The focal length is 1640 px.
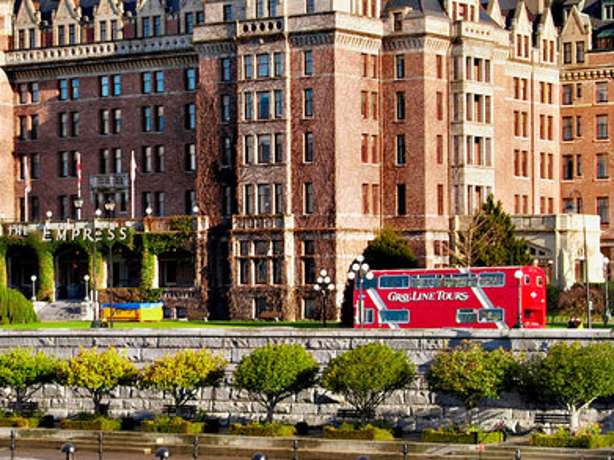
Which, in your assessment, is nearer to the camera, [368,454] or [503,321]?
[368,454]

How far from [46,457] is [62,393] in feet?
41.5

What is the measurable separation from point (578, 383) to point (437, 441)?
5579 mm

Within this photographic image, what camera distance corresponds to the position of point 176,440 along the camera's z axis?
208ft

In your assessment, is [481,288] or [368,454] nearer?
[368,454]

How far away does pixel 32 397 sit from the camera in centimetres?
7344

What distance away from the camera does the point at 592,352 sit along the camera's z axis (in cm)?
5966

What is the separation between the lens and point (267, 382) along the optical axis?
2553 inches

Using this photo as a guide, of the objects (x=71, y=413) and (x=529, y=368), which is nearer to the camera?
(x=529, y=368)

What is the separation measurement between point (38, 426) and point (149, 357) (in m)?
5.78

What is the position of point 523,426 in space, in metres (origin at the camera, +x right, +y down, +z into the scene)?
(8.23, 7.48, 63.03)

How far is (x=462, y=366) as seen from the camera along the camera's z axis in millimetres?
61891

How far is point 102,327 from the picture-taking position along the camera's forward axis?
7738cm

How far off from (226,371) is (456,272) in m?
10.8

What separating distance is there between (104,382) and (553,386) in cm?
1926

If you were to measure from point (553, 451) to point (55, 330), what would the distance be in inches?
1087

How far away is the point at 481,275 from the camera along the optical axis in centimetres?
7068

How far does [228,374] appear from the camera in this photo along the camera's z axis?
226 ft

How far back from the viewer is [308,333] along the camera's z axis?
6883 centimetres

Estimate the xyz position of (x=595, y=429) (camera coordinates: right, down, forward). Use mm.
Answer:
(10341, 7162, 59578)

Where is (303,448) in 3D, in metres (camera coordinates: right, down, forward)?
(-0.11, 8.05, 60.55)
